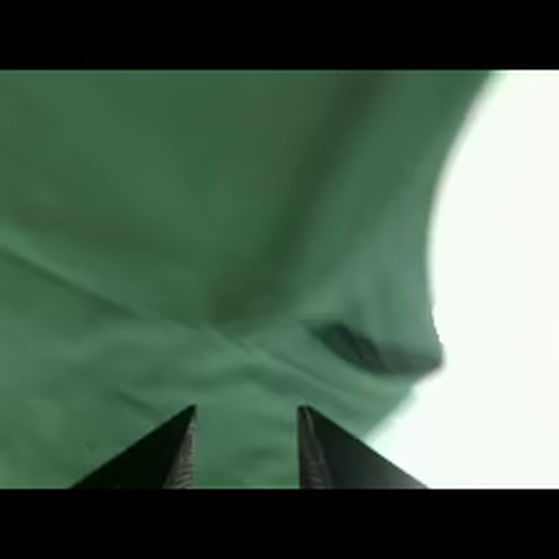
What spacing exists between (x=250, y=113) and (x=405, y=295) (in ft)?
0.32

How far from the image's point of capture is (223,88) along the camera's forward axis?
183mm

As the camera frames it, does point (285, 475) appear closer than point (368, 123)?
No

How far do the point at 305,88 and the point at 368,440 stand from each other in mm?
186

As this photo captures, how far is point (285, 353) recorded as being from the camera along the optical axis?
25.9cm

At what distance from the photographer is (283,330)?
0.25 meters

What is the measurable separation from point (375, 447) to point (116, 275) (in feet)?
0.54

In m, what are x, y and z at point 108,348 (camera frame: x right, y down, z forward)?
(-0.061, 0.017, 0.262)

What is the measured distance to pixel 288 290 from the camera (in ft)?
0.77

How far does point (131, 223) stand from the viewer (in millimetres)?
217

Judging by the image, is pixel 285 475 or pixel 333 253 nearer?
pixel 333 253

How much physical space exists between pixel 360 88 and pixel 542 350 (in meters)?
0.15

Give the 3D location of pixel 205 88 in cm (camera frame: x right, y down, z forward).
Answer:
(-1.2, -7.1, 18.3)

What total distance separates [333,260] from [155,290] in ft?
0.24

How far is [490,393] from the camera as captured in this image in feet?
0.89

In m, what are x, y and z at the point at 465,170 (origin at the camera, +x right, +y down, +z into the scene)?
(0.077, -0.048, 0.198)

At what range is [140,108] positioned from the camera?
189 mm

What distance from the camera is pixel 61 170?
0.20 m

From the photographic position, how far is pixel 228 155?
0.648 feet

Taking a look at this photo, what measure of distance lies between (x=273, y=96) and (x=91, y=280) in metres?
0.11

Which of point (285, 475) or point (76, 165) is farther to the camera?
point (285, 475)
